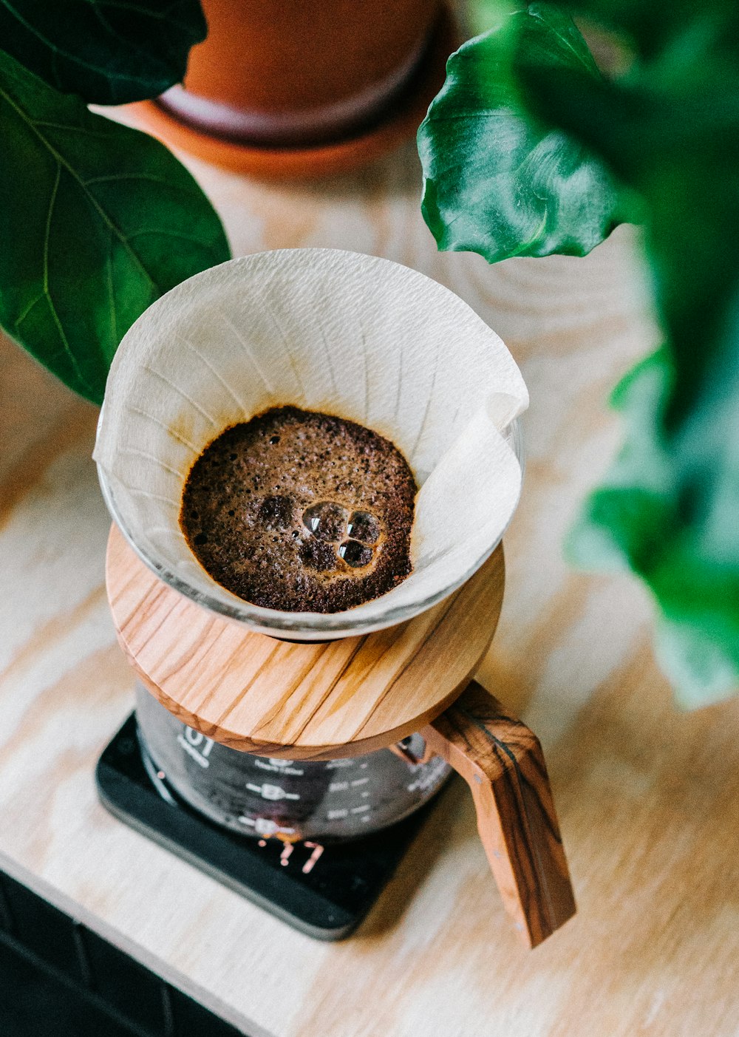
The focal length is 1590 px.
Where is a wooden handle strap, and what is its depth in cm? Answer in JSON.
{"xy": [510, 808], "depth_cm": 50.7}
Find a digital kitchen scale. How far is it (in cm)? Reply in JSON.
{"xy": [254, 862], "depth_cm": 59.0}
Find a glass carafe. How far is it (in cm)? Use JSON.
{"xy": [285, 781], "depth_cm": 55.8}
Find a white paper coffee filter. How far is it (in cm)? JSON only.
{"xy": [331, 370], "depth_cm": 53.0}
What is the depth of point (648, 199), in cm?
27.2
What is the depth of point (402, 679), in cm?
50.0
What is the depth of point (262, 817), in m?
0.58
